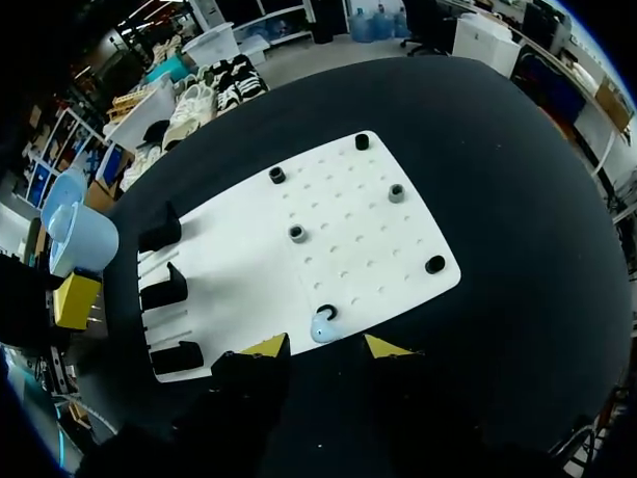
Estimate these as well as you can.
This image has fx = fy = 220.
The picture puts the spot at pixel (288, 300) at a depth of 15.0 cm.
The small blue earbud at (323, 327) sits 11.0 cm from the camera.
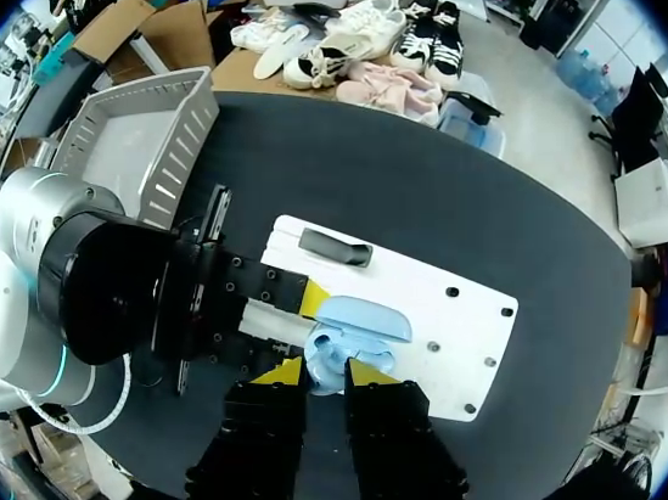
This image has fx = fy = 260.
The picture puts the open case at (354, 320) at a depth of 11.0 cm.
The spot at pixel (484, 253) sits 26.5 cm from the camera.
